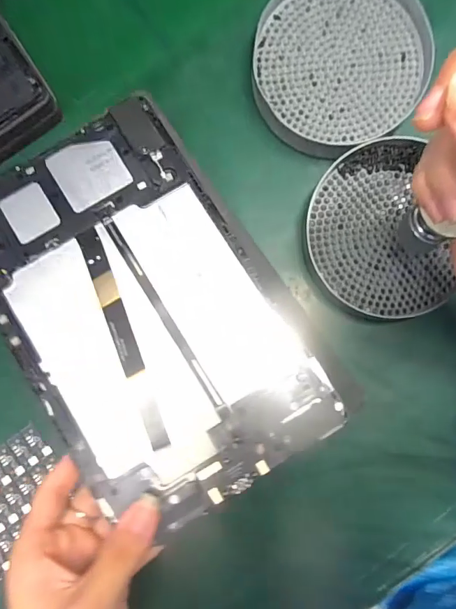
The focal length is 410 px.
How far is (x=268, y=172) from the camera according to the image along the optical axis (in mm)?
312

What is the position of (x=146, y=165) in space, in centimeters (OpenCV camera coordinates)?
(-5.1, -8.3, 27.9)

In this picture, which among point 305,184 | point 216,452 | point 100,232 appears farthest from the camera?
point 305,184

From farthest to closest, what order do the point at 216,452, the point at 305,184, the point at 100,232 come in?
the point at 305,184
the point at 100,232
the point at 216,452

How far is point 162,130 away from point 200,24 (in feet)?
0.334

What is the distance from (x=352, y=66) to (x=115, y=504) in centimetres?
32.1

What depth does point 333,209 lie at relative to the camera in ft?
0.980

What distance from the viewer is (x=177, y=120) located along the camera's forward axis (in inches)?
12.33

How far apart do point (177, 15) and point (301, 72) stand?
0.332 ft

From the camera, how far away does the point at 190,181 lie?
27.8 centimetres

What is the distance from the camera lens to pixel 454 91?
166 millimetres

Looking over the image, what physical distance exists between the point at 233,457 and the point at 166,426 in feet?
0.142

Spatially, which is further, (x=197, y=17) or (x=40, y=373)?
(x=197, y=17)

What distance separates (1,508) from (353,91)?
38.0 centimetres

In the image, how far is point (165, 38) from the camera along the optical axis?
0.332 meters

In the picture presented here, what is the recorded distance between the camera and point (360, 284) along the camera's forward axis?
29.0 cm

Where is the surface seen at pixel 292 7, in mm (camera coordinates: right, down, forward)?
(43, -193, 320)

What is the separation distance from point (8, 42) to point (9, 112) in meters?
0.047

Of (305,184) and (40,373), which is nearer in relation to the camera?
(40,373)

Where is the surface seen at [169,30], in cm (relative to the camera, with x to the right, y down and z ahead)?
(-4.2, -18.8, 33.4)

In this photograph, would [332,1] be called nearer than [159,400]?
No

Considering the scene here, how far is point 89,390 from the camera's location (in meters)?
0.235

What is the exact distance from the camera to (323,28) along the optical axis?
12.55 inches
